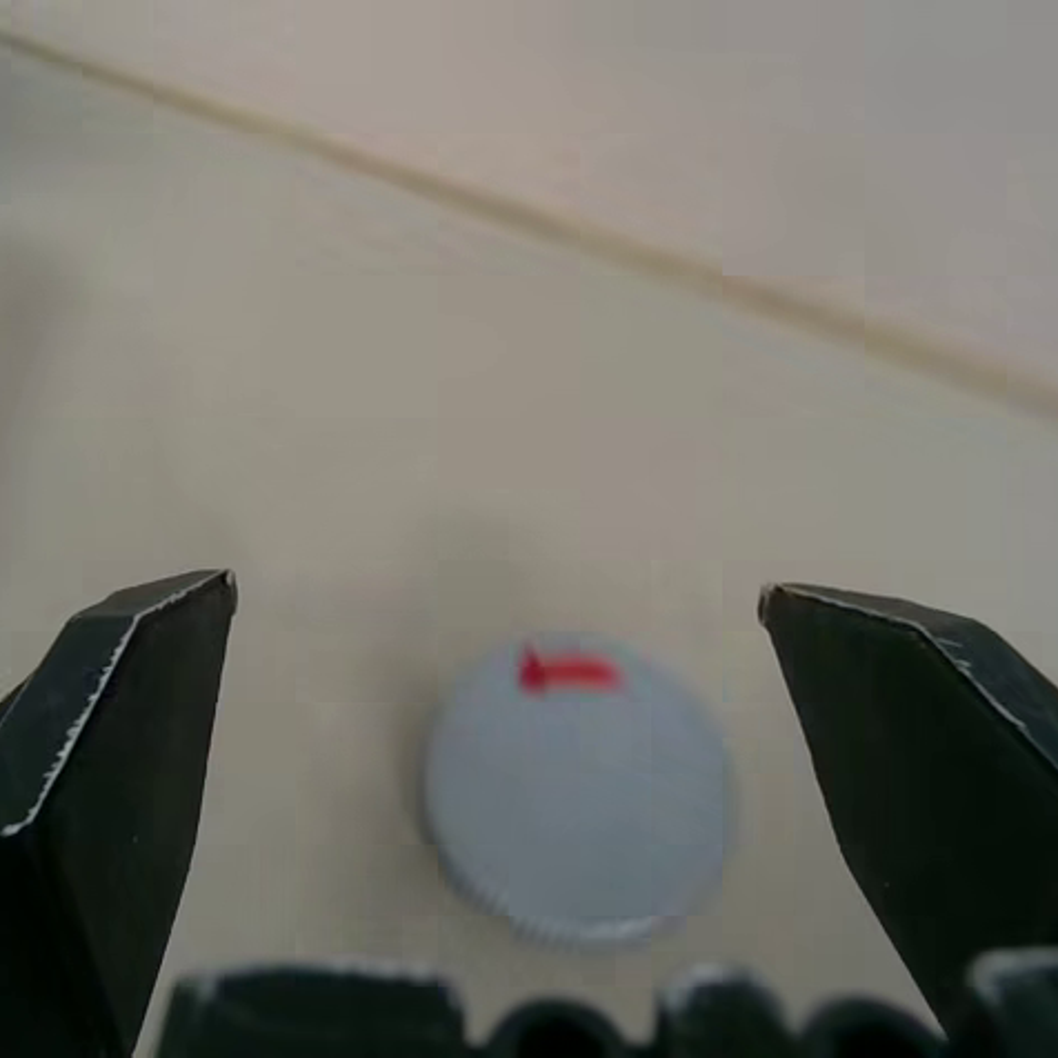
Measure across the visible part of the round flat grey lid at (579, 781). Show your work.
Actual size: about 5.4 cm
Opposite edges: (579, 636), (579, 941)
Size in the image = 941 - 636 = 305 px
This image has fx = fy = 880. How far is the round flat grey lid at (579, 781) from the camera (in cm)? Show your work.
Depth = focal length * actual size / size in the image = 880 * 5.4 / 305 = 15.6 cm
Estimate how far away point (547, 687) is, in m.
0.164
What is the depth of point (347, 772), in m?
0.150
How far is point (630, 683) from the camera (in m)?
0.164
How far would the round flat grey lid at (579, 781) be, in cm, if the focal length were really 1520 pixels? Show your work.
Depth = focal length * actual size / size in the image = 1520 * 5.4 / 305 = 26.9 cm
